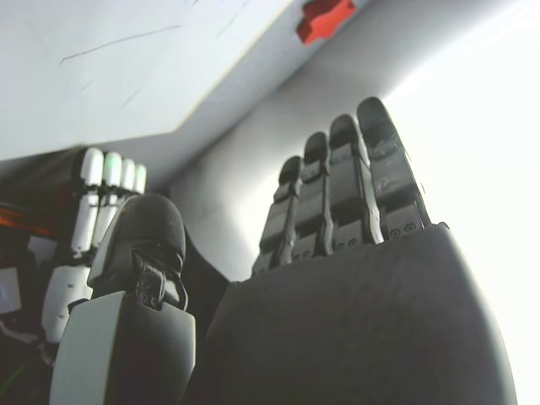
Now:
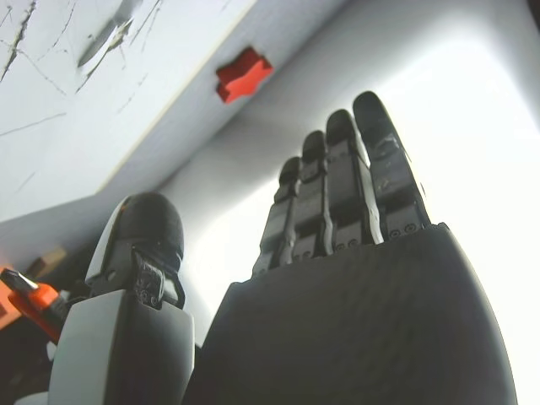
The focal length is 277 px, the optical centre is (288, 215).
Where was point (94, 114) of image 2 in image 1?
[199, 33]
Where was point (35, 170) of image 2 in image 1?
[138, 89]
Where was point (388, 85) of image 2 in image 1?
[471, 34]
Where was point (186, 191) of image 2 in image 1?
[245, 143]
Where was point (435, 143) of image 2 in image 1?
[516, 99]
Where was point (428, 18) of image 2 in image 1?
out of view
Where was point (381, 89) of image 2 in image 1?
[463, 38]
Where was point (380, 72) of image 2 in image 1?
[464, 20]
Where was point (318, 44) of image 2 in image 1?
out of view
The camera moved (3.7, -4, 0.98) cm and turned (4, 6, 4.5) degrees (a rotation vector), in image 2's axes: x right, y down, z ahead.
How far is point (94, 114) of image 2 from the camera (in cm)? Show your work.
In image 1: (199, 33)
Lens distortion: small
Without the rotation = (199, 33) rotated by (-4, -6, -4.5) degrees = (157, 61)
Shift in x = 157 - 94 = 63 px
Pixels from centre = 157 - 288 = -131 px
Depth = (focal length * move right - pixels from centre * move ahead) / shift = (277 * 3.7 - (-131) * 0.98) / 63 = (1024.9 - (-128.38)) / 63 = 1153.28 / 63 = 18.3 cm
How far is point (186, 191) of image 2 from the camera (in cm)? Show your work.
In image 1: (245, 143)
Lens distortion: small
Without the rotation = (245, 143) rotated by (-4, -6, -4.5) degrees = (211, 167)
Shift in x = 211 - 186 = 25 px
Pixels from centre = 211 - 288 = -77 px
Depth = (focal length * move right - pixels from centre * move ahead) / shift = (277 * 3.7 - (-77) * 0.98) / 25 = (1024.9 - (-75.46)) / 25 = 1100.36 / 25 = 44.0 cm
